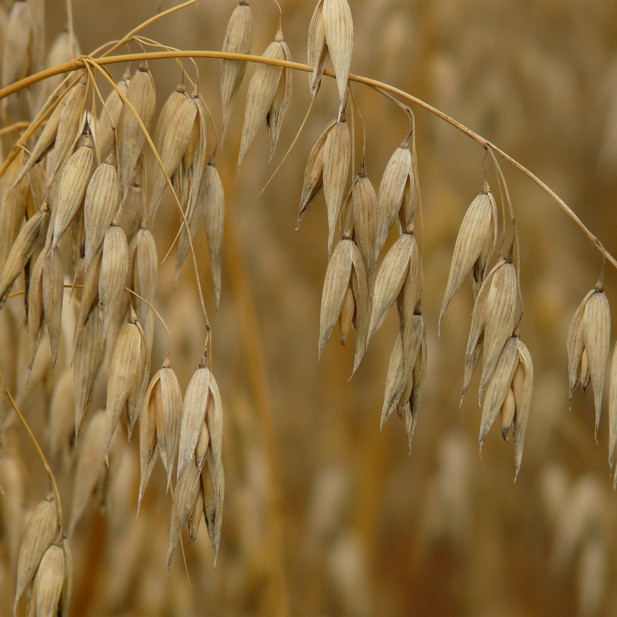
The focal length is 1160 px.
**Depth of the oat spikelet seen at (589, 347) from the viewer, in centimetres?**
18.4

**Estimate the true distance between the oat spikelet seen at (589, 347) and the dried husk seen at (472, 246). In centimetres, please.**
2.6

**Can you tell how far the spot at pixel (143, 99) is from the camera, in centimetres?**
17.7

